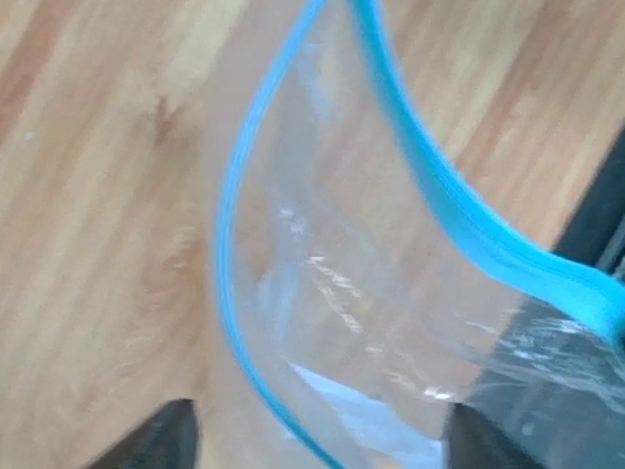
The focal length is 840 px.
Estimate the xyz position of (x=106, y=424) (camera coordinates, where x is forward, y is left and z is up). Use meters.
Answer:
(0.400, 0.100, -0.092)

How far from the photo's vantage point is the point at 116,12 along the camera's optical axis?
0.39 metres

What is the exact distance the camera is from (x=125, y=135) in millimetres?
391

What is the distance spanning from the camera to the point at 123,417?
1.319ft

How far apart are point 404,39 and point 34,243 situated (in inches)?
7.83

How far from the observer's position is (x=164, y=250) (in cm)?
39.9

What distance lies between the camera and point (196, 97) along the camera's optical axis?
1.300ft

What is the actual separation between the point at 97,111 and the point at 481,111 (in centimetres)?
18.5

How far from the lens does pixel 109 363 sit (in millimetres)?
398

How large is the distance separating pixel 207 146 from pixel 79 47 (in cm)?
7.1

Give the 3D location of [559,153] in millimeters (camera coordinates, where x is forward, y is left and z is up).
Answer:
(435, -127, 41)

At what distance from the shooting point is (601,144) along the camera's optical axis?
439 mm

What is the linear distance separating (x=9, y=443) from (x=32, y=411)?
19 mm

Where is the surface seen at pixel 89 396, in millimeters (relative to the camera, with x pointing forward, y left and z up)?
(398, 107, -78)

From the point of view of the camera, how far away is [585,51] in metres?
0.43

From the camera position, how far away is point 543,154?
1.422 feet
